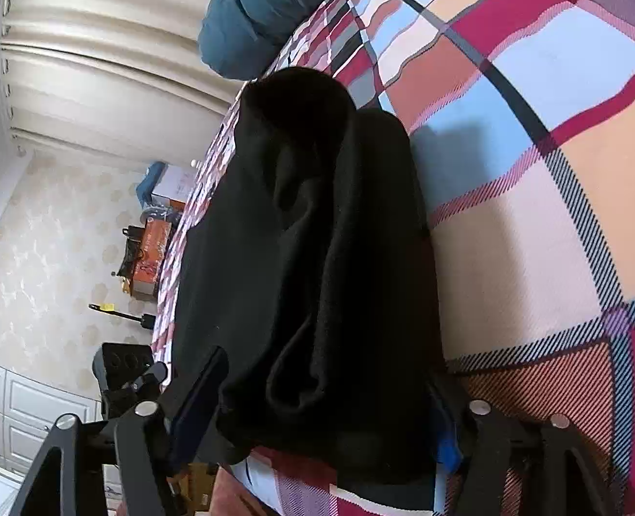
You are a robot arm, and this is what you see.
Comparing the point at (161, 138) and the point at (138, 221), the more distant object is the point at (138, 221).
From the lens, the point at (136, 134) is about 5.6 ft away.
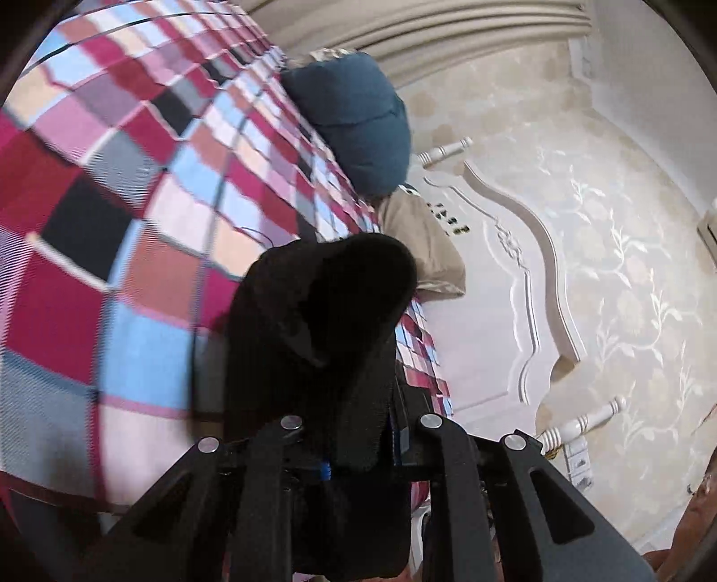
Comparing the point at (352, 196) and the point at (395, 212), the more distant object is the point at (395, 212).
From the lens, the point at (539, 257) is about 3.0 ft away.
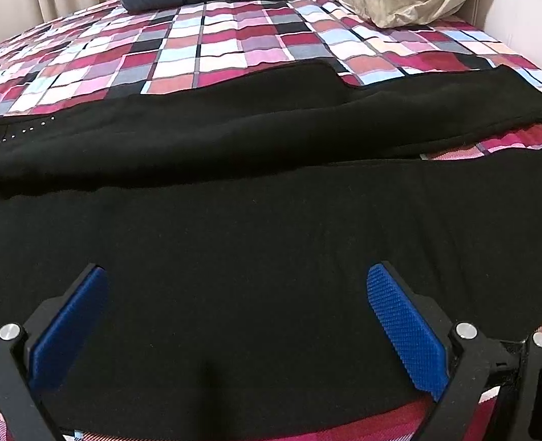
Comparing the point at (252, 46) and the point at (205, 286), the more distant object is the point at (252, 46).
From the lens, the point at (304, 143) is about 0.7 ft away.
